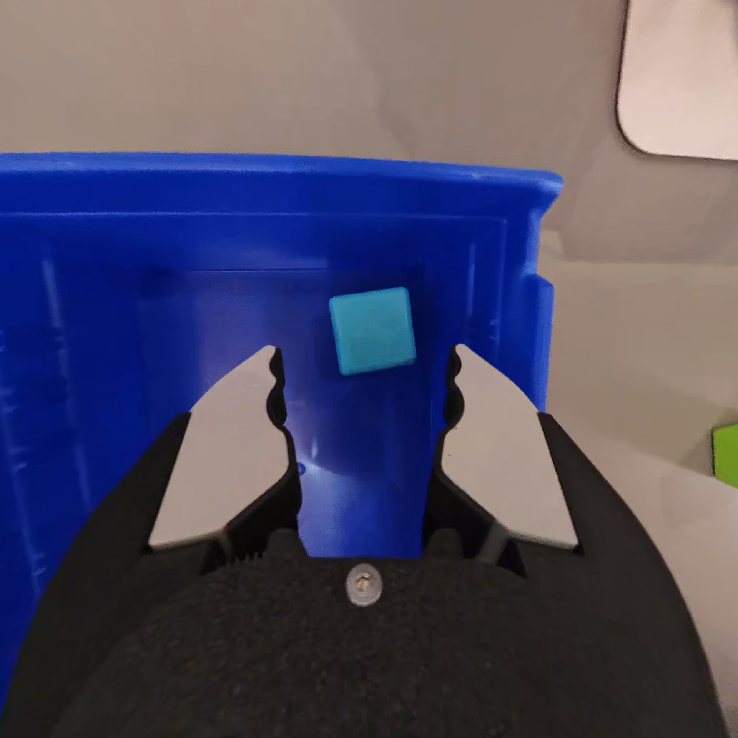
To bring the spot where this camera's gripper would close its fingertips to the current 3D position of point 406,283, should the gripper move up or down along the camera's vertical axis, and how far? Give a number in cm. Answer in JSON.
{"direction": "up", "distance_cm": 4.6}

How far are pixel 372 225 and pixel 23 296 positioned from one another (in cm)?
14.7

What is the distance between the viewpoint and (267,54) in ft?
0.588

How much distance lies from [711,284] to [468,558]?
0.915ft

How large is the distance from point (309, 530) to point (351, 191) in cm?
21.1

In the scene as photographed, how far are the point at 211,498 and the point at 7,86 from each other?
0.272m

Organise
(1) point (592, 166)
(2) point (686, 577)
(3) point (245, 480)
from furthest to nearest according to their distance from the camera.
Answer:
(2) point (686, 577) > (1) point (592, 166) > (3) point (245, 480)

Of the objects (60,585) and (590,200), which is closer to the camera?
(60,585)

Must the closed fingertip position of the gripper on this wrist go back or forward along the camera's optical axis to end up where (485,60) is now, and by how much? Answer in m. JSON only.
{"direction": "forward", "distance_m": 0.044}

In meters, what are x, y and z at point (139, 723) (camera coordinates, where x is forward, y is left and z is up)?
(0.037, 0.027, -0.042)

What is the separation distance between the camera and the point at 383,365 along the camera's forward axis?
0.538ft

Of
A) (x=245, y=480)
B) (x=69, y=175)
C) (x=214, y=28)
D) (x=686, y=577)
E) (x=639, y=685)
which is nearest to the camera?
(x=639, y=685)

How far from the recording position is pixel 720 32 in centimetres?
19.0

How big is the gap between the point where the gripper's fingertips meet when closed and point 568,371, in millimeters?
160

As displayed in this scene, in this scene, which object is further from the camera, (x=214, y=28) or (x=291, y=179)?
(x=214, y=28)

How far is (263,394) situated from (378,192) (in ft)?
0.256

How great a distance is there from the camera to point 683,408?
227 mm

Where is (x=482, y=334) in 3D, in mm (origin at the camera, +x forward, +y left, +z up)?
(141, -52, 16)

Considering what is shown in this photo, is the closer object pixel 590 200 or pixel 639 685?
pixel 639 685

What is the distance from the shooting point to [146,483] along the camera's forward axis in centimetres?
6.9

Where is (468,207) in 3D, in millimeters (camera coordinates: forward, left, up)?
(116, -37, 60)

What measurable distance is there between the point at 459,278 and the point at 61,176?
0.155 metres

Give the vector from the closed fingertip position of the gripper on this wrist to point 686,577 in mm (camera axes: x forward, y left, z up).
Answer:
(104, -254, -176)

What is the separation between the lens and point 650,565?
55 mm

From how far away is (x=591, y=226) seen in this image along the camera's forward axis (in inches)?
8.07

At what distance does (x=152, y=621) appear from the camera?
0.045 m

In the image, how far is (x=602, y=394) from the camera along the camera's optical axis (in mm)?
221
